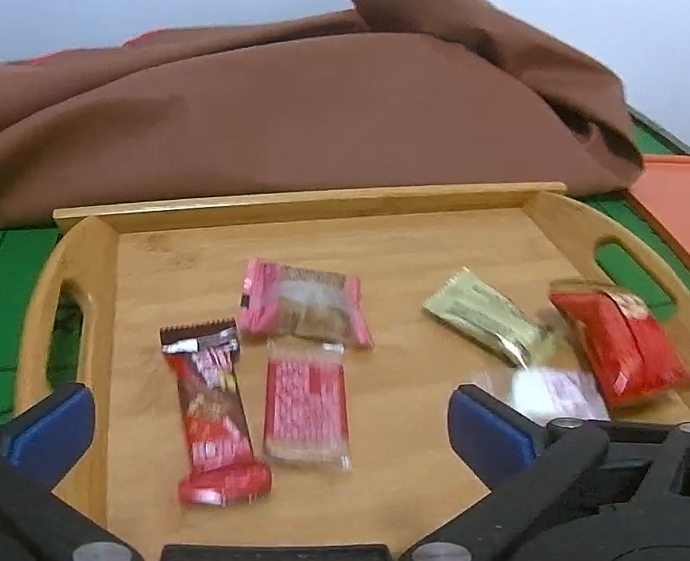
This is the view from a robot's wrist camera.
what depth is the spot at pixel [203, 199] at 14.4 in.
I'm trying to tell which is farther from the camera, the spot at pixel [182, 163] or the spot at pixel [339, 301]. The spot at pixel [182, 163].
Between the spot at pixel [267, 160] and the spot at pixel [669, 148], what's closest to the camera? The spot at pixel [267, 160].
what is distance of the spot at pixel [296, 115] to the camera 16.5 in.
